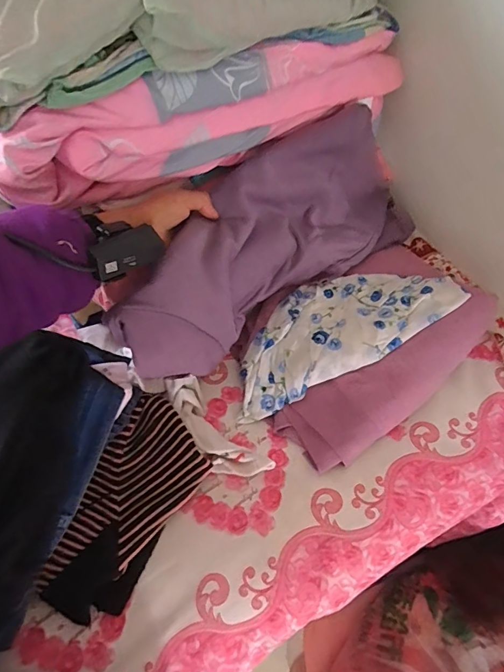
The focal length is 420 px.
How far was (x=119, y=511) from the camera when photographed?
0.455m

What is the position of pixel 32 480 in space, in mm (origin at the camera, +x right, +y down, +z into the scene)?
(-205, 134, 394)

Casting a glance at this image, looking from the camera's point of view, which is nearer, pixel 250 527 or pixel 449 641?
pixel 250 527

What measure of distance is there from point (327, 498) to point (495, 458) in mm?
209

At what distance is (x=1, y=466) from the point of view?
0.393 m

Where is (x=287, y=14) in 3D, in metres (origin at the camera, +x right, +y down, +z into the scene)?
(0.038, -0.345, 0.445)

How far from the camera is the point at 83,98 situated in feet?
1.259

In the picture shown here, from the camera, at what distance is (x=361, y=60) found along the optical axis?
0.525 meters

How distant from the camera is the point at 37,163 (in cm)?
40.0

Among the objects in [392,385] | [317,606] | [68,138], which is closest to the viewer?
[68,138]

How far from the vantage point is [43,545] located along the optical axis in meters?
0.383

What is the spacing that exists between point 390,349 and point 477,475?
174 millimetres

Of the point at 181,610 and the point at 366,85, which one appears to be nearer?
the point at 181,610

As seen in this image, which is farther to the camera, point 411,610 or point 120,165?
point 411,610

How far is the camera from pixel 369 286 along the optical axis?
0.596 m

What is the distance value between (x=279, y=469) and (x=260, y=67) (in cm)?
45.2

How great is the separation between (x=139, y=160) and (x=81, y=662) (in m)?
0.510

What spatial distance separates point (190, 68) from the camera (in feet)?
1.364

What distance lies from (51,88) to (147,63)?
0.094 metres

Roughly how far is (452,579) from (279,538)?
0.303m

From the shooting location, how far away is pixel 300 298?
1.959 ft

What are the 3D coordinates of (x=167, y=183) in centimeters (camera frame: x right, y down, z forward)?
(-10.2, -18.3, 50.1)

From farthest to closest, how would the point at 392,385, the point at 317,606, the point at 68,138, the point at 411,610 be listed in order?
1. the point at 411,610
2. the point at 392,385
3. the point at 317,606
4. the point at 68,138
